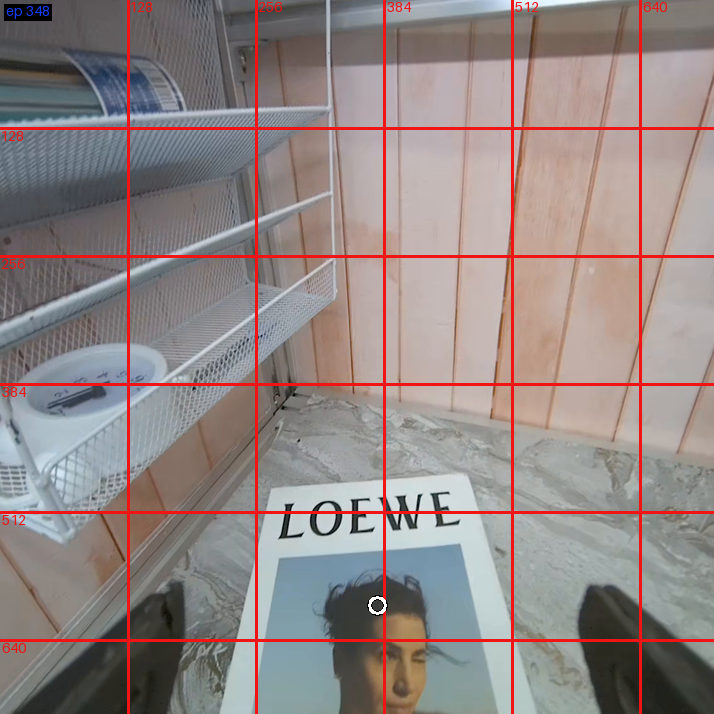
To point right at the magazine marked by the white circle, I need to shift 3 mm left and 165 mm down.
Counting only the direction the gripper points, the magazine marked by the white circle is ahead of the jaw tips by 115 mm.
